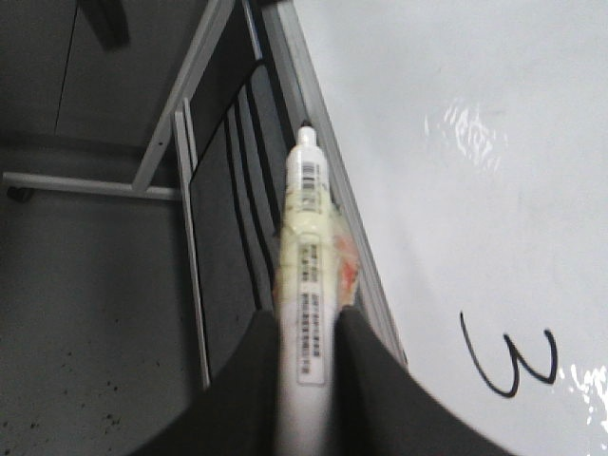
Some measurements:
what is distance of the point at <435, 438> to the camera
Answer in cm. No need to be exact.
I'd estimate 6 centimetres.
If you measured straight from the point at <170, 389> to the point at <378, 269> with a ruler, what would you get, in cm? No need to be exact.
Somewhere around 84 centimetres.
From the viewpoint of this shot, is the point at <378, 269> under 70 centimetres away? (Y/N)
Y
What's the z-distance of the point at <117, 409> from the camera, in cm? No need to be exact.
The depth is 97 centimetres.
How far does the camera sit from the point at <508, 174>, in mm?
Around 337 millimetres.
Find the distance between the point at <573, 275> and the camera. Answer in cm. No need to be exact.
The point at <573, 275> sits about 30 centimetres away.
